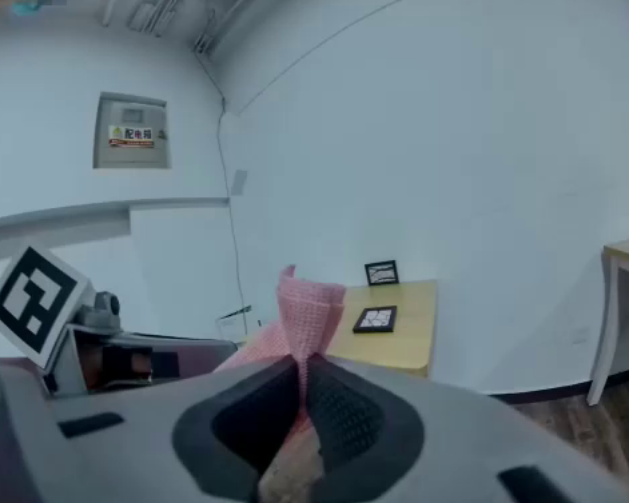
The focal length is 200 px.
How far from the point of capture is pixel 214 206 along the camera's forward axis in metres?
1.258

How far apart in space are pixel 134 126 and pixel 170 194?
0.537 metres

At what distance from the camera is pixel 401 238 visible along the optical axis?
0.843 meters

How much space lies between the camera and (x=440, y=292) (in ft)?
2.550

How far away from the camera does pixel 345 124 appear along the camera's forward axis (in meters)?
0.890

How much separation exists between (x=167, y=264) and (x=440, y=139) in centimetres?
145.7

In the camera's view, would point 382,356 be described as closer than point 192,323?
Yes

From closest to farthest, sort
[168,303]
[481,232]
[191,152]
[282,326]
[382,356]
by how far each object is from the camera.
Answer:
[282,326] < [382,356] < [481,232] < [168,303] < [191,152]

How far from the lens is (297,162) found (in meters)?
1.089

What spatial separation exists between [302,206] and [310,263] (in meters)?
0.331

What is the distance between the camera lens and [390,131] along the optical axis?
0.780m

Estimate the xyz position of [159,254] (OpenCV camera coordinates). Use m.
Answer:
(-0.866, 0.011, 0.948)

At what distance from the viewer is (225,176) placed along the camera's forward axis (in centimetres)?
130.5

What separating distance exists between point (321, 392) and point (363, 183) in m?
0.925

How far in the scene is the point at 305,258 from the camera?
116.8 centimetres

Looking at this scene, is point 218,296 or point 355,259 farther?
point 218,296

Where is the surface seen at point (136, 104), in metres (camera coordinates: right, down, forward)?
(-1.146, -0.986, 0.865)
